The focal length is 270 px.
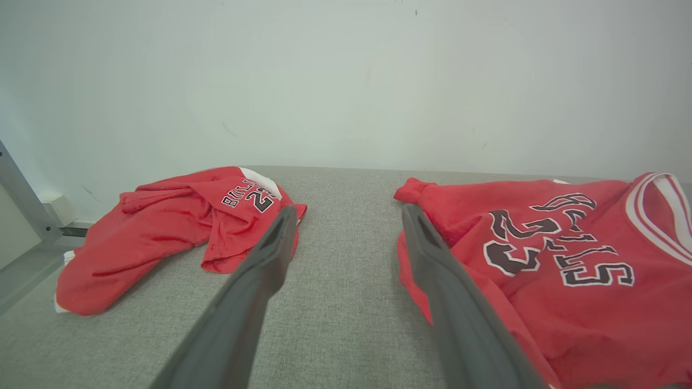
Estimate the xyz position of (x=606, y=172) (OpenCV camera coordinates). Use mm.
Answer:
(606, -83, 583)

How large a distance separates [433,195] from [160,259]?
0.943 feet

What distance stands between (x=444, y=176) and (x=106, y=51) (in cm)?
74.9

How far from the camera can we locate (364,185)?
38.1 centimetres

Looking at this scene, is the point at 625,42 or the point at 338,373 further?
the point at 625,42

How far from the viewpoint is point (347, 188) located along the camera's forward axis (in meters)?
0.37

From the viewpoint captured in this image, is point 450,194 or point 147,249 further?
point 450,194

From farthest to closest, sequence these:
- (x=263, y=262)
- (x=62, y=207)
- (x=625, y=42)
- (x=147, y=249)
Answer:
(x=62, y=207)
(x=625, y=42)
(x=147, y=249)
(x=263, y=262)

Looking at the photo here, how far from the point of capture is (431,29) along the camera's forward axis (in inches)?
18.83

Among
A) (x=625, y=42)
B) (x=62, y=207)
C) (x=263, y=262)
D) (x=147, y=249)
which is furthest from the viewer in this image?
(x=62, y=207)

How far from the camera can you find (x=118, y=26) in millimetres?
507

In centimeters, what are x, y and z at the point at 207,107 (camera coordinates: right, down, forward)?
(-31.6, -22.7, 58.1)

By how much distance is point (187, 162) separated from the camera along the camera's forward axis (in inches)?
25.72

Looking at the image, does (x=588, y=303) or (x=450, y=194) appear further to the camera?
(x=450, y=194)

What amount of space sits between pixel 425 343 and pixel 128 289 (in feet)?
0.86

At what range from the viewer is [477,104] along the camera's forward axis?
21.18 inches

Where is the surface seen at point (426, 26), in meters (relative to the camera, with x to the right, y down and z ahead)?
(0.149, -0.340, 0.476)

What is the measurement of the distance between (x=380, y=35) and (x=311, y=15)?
0.14 meters

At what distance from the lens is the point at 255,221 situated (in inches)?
10.93

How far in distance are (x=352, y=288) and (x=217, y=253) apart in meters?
0.13

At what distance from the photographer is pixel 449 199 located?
29.3 cm

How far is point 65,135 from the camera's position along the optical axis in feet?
2.10

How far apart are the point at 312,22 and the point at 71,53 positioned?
55.4 centimetres
